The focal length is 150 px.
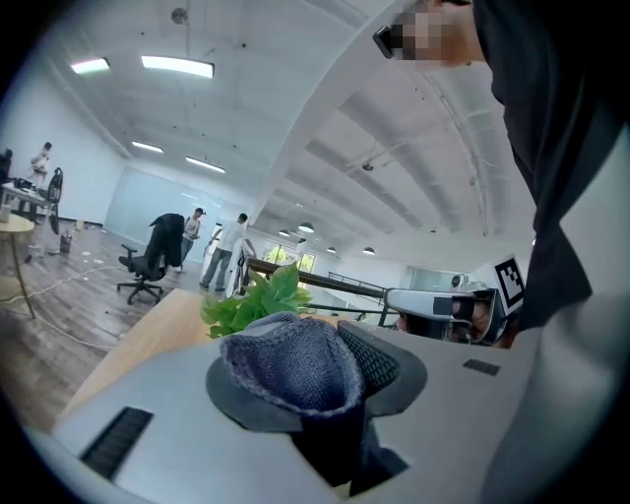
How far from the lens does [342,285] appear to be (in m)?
1.339

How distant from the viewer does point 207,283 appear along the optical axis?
276.0cm

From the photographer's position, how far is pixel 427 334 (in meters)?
0.149

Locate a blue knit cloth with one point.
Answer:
[290, 358]
